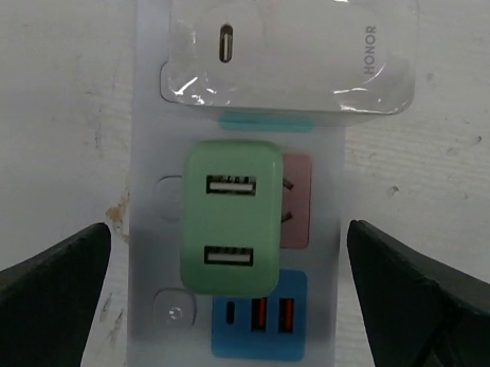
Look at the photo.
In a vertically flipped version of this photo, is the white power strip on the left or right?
Left
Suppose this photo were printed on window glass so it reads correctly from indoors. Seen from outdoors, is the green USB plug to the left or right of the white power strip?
Left
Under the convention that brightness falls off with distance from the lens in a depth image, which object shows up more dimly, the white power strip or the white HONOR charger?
The white power strip
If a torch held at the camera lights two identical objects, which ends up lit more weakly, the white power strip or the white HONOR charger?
The white power strip
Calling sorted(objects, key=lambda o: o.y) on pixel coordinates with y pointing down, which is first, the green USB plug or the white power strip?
The white power strip
